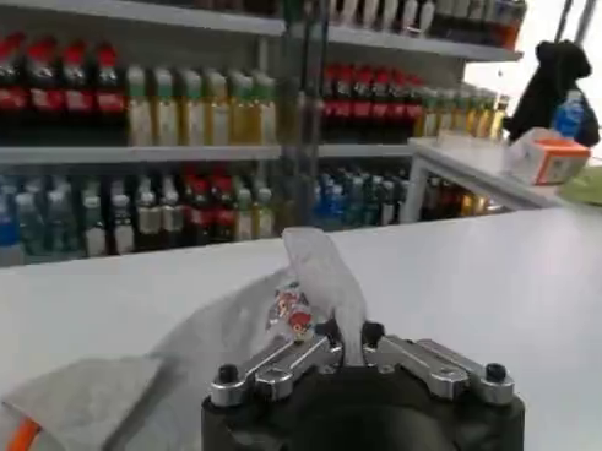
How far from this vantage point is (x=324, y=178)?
1.521 meters

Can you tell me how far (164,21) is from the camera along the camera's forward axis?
1070mm

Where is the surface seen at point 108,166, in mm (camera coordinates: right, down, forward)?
(-631, -195, 1367)

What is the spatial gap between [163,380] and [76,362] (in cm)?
7.1

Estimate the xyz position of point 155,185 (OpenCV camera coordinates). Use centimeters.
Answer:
(-46.5, -12.7, 132.4)

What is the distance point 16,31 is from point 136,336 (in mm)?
1284

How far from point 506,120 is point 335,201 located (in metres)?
0.677

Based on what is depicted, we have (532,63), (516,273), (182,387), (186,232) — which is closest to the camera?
(182,387)

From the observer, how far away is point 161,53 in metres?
1.392

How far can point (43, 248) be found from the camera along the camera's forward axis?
1.166m

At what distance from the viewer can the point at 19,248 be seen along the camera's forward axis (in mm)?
1149

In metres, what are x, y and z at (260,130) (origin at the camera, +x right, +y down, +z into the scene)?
(-0.123, -0.294, 1.268)

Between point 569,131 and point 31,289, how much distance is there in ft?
4.017

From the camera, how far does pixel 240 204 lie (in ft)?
4.351

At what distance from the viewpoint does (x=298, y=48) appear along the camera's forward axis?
3.640 ft

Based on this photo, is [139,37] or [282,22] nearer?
[282,22]

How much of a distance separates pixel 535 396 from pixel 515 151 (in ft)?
2.657

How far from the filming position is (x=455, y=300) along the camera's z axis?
0.441 meters

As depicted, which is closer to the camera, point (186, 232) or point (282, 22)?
point (282, 22)

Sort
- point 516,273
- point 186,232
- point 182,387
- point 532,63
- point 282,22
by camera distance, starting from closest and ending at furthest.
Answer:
point 182,387, point 516,273, point 282,22, point 186,232, point 532,63

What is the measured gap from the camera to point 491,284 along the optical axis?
0.478m

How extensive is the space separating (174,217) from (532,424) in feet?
3.714

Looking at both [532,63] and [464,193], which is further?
[532,63]
